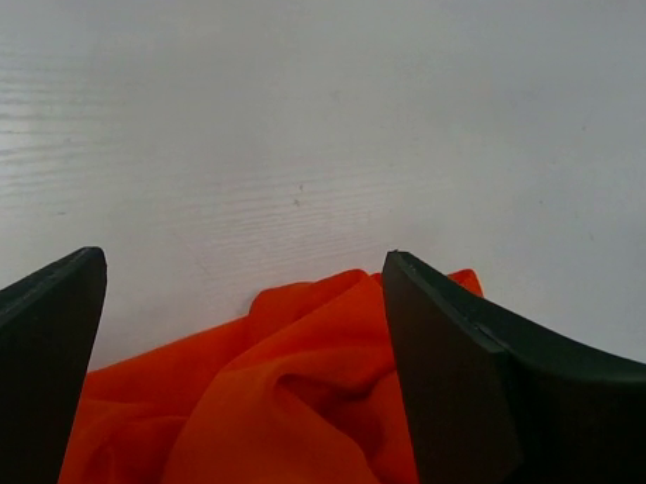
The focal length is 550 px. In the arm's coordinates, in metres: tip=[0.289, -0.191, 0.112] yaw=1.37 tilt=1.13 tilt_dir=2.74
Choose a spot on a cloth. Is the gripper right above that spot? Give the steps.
Cloth: pixel (259, 421)
Going straight down, the gripper lands at: (164, 280)
Offset right in the image ≈ 0.013 m
Offset up in the image ≈ -0.046 m
Image right, in the arm's axes = (cos(yaw), sin(yaw)) = (cos(1.37), sin(1.37)) = (0.199, 0.980)
Image up, in the arm's axes = (-sin(yaw), cos(yaw)) = (-0.980, 0.199)
Move = offset right × image right + offset up × image up = 0.013 × (0.199, 0.980) + (-0.046) × (-0.980, 0.199) = (0.048, 0.004) m
Goal = tip + move = (0.289, -0.191) + (0.048, 0.004) = (0.337, -0.187) m
Length of the move = √(0.048² + 0.004²) = 0.048 m
Lined up (within 0.02 m)? 0.048 ≥ 0.02, so no
